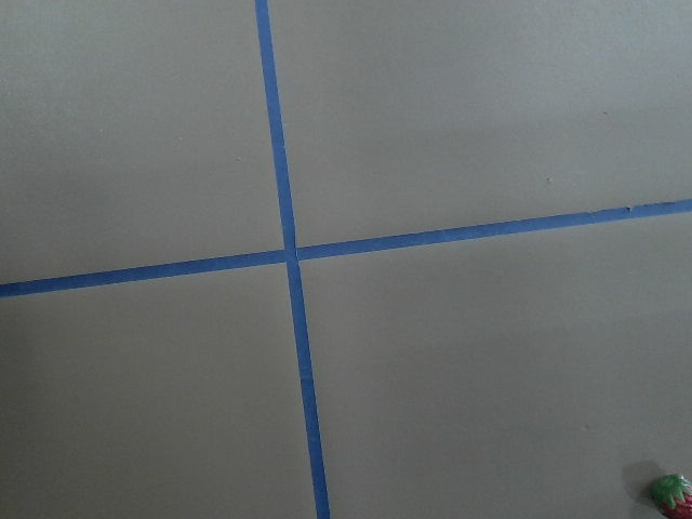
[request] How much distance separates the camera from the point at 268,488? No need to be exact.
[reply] 15 in
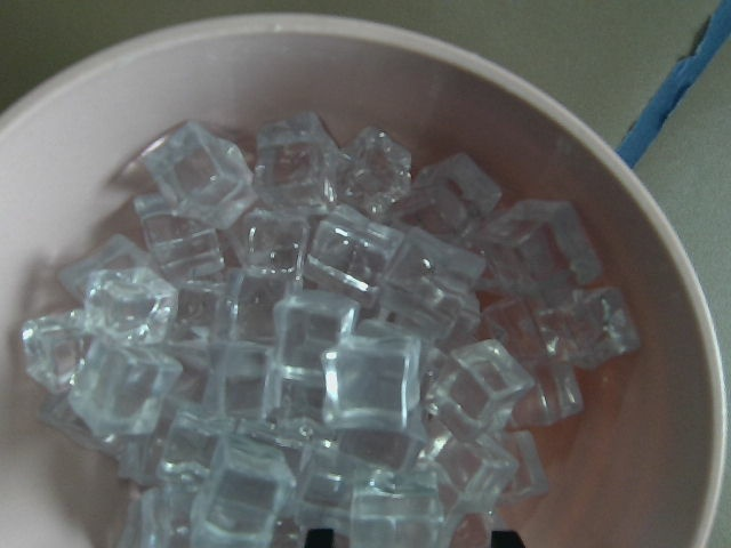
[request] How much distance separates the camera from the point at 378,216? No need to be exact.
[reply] 6 in
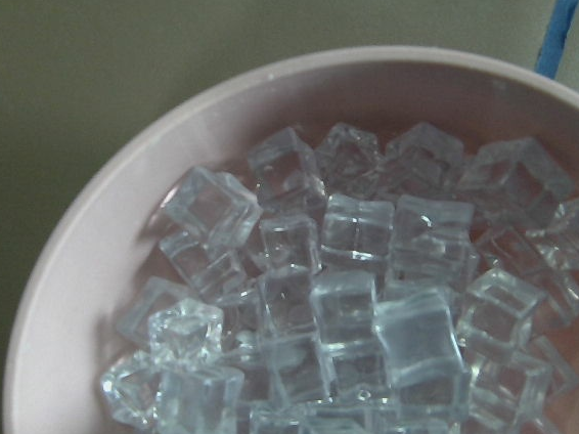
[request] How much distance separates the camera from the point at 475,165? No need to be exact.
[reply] 6 in
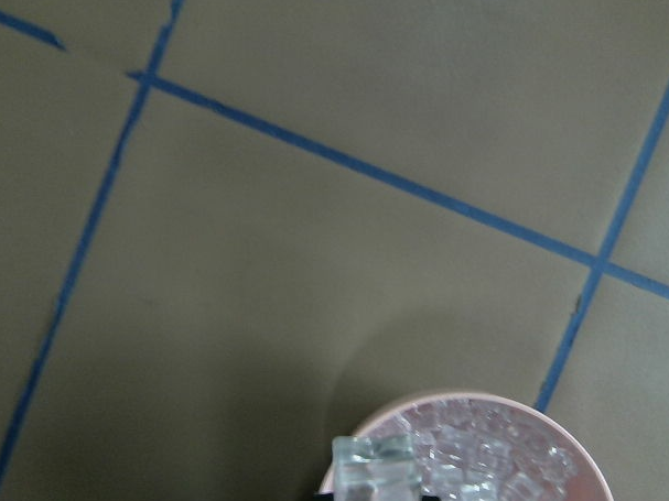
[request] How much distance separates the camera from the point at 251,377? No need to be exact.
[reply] 17 in
